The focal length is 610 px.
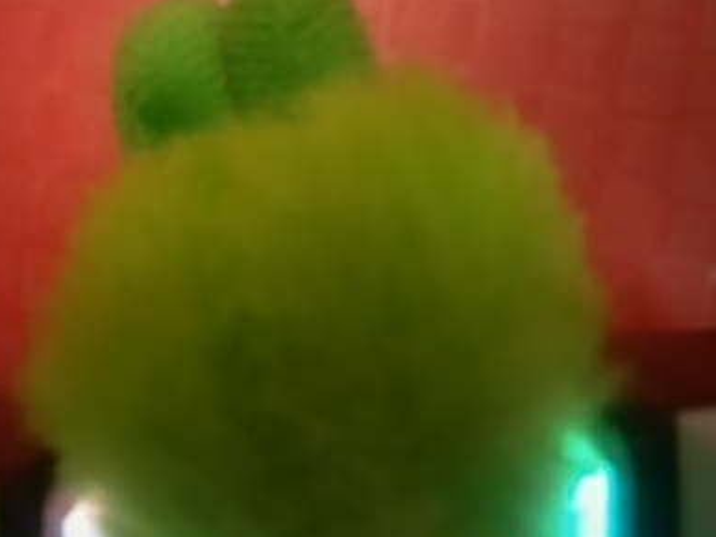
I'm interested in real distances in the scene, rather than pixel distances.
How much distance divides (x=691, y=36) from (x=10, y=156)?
2.98 inches

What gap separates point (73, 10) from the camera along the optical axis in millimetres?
57

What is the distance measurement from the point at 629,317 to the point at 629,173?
0.054 feet

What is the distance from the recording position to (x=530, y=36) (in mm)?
65

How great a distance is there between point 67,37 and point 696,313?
0.076 metres

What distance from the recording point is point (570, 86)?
2.61 inches

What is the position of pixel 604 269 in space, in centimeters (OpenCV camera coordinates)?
(2.8, 0.0, 7.0)

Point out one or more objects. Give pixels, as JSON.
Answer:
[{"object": "green animal", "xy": [326, 352]}]

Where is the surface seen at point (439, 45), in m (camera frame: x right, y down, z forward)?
(0.009, -0.023, 0.063)

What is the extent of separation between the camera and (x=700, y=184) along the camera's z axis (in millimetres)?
71

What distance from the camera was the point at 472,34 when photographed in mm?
64

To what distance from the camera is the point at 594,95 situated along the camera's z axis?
67 mm

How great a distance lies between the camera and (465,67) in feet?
0.210

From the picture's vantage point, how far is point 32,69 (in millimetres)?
57
